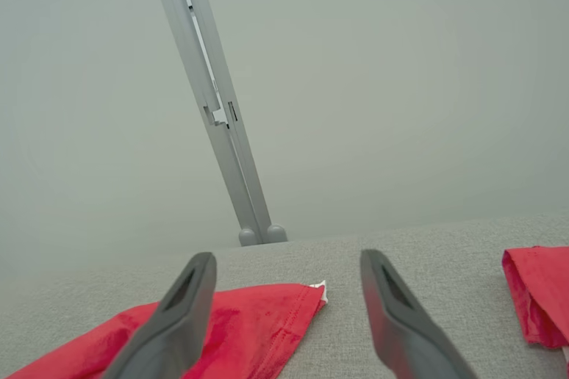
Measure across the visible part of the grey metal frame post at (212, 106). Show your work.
Real size ~ 7.3 cm
Opposite edges: (200, 111), (236, 99)
Size in the image = sqrt((236 - 200)**2 + (111 - 99)**2) = 38 px
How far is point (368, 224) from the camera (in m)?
0.722
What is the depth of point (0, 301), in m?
0.505
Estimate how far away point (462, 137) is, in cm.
60.2
